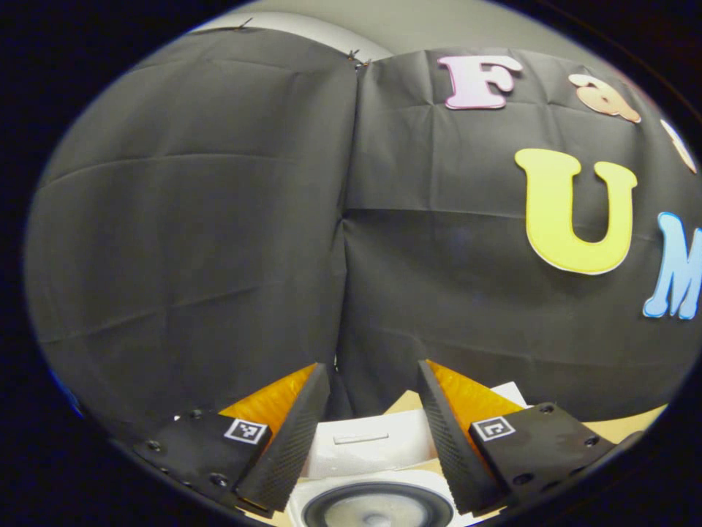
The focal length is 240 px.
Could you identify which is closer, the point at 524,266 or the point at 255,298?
the point at 524,266

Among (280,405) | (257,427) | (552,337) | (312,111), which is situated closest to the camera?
(257,427)

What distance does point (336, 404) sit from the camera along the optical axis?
33.24 inches

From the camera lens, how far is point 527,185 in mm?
421

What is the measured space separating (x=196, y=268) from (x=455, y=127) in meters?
0.80

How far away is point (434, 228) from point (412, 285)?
20.0cm

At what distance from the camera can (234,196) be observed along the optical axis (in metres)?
0.51

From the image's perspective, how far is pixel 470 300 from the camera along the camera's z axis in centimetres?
56.3

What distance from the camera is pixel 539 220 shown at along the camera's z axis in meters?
0.42

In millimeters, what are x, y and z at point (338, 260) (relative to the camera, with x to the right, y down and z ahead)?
(-39, -9, 741)

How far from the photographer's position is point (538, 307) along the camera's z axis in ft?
1.45

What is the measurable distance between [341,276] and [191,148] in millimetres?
624

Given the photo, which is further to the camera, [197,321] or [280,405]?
[197,321]

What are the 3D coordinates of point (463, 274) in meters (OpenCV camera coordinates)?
(0.299, 0.031, 0.567)

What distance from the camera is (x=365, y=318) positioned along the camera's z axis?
79.0cm

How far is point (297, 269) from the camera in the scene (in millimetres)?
652

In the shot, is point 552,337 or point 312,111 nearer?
point 552,337

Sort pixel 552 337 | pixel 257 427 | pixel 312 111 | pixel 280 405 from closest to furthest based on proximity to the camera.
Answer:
pixel 257 427
pixel 280 405
pixel 552 337
pixel 312 111

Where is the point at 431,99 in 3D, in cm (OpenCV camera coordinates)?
(23.4, -58.6, 52.3)

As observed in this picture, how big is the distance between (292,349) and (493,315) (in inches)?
23.70

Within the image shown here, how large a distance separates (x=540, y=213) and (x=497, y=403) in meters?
0.56

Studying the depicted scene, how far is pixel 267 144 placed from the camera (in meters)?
0.52

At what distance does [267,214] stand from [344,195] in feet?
0.93
